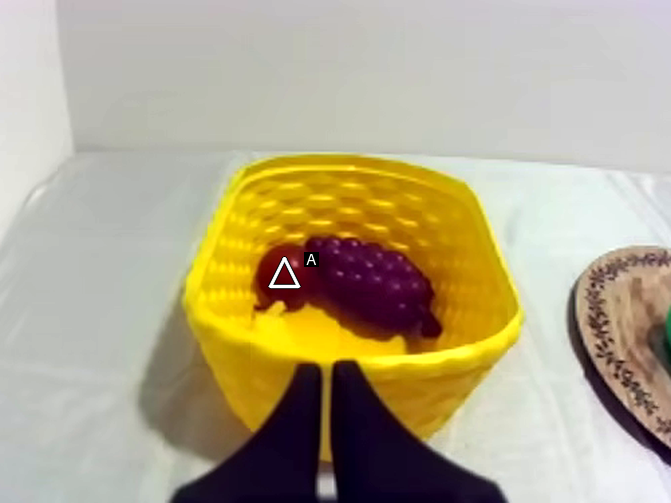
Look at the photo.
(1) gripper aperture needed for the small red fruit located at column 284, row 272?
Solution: 44 mm.
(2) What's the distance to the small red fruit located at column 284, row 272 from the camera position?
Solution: 408 mm.
